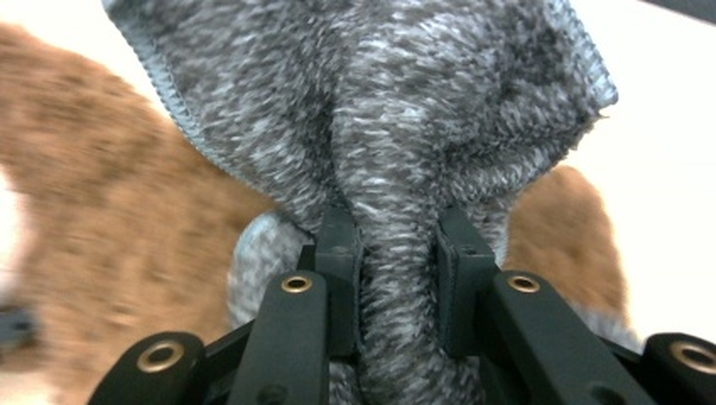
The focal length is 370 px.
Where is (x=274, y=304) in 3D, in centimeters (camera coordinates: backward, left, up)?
(-6.4, 1.4, -1.8)

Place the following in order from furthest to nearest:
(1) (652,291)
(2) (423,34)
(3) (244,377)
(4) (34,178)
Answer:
(1) (652,291)
(4) (34,178)
(2) (423,34)
(3) (244,377)

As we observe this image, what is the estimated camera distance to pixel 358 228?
8.5cm

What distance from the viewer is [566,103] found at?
0.086 meters

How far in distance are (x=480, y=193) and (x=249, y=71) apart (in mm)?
66

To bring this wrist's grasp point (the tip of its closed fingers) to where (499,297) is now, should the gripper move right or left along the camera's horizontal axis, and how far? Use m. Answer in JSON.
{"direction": "right", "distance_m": 0.018}

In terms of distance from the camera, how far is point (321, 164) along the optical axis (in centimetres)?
9.5

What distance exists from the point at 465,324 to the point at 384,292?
19 millimetres

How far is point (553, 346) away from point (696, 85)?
1.124 feet

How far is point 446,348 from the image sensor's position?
8.2cm

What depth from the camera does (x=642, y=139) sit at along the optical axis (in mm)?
262

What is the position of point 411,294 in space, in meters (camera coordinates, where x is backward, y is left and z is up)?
(-0.083, -0.012, -0.021)

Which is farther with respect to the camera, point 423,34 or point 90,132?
point 90,132

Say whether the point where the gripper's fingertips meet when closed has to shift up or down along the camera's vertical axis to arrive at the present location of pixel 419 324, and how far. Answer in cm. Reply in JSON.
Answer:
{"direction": "down", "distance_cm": 2.1}

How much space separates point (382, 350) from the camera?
8.4cm

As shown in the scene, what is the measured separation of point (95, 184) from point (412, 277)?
15.3cm

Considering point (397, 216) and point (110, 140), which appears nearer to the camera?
point (397, 216)

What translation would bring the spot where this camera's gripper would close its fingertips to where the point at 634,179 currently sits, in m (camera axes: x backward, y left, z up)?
(-0.137, -0.181, 0.022)

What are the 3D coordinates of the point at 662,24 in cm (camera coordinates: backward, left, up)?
(-30.2, -25.3, 14.7)

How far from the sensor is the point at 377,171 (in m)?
0.082

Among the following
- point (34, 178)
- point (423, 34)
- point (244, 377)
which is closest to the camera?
point (244, 377)

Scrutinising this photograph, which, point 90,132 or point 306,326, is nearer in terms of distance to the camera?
point 306,326

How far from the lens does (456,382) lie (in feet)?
0.283

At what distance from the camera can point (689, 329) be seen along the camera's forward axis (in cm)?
21.7

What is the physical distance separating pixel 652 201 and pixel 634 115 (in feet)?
0.222

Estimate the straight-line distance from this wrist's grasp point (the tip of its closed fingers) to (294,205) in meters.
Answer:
0.030

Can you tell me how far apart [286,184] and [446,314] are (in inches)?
1.96
